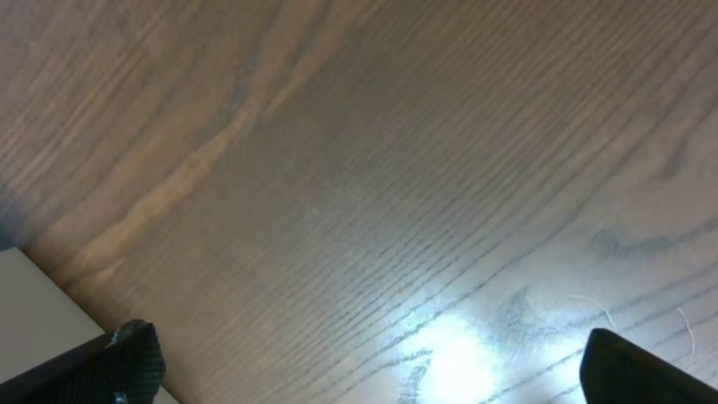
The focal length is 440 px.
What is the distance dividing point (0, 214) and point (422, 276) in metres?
0.290

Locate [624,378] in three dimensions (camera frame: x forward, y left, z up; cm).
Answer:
(7.6, -4.7, -3.1)

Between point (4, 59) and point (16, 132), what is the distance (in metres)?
0.046

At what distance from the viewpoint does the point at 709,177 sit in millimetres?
240

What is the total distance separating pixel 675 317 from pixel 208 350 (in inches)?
11.78

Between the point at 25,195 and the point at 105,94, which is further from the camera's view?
the point at 25,195

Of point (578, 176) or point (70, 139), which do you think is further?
point (70, 139)

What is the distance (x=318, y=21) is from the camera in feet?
0.816

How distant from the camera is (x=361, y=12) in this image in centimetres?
24.5

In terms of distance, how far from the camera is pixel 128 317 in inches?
12.15

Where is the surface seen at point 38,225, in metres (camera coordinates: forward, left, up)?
(0.301, 0.219, -0.016)

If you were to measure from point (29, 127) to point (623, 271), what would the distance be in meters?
0.383

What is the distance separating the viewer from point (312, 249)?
280mm

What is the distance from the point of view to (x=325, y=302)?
0.287 metres

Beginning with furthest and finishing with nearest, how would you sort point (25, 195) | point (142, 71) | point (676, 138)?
point (25, 195)
point (142, 71)
point (676, 138)

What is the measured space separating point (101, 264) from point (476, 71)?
274 mm

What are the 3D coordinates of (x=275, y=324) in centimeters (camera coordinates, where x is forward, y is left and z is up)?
(29.5, 5.6, -8.2)

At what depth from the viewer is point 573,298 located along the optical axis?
0.265 meters

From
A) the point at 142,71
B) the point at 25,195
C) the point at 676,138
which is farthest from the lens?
the point at 25,195

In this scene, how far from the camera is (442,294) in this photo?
0.904ft

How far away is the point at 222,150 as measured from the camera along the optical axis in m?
0.273

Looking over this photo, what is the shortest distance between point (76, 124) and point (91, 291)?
11.5cm

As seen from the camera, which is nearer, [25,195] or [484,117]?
[484,117]
